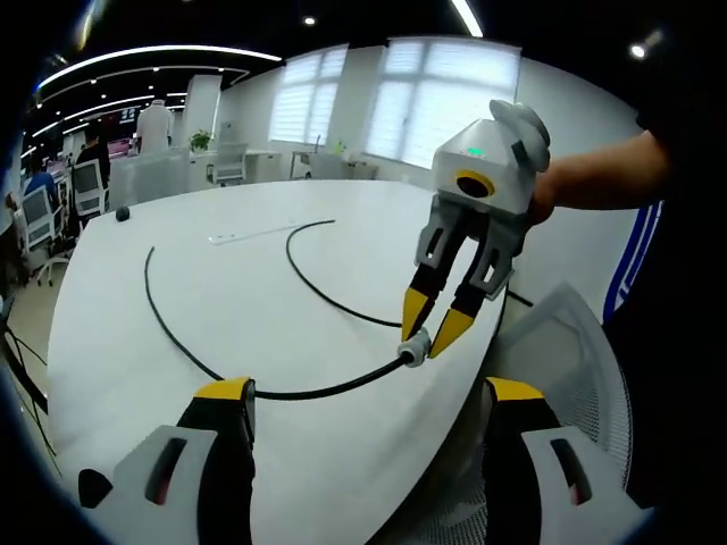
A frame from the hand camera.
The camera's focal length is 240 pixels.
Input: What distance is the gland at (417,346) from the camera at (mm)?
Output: 180 mm.
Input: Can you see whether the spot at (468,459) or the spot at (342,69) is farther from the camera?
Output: The spot at (342,69).
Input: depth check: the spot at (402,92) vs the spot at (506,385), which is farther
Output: The spot at (402,92).
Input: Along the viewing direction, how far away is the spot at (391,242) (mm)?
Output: 712 mm.
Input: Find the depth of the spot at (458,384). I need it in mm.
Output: 298 mm.
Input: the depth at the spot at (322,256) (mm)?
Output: 549 mm.
